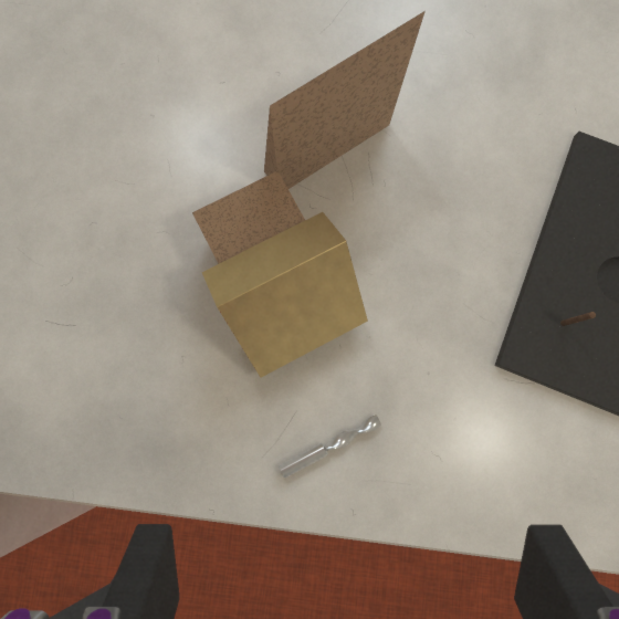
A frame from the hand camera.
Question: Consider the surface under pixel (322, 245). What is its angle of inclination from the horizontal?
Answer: 32 degrees

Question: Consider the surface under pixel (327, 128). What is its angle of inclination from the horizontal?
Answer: 90 degrees

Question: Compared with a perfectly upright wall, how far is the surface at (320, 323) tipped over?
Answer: 33 degrees

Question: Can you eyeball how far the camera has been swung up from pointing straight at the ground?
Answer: 10 degrees

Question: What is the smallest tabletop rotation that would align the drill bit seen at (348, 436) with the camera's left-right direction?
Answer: 27 degrees

